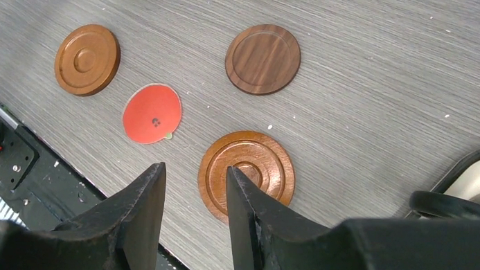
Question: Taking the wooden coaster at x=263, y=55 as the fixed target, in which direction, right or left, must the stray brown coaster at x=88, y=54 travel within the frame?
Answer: Right.

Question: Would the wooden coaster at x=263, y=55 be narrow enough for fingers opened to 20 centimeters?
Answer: Yes.

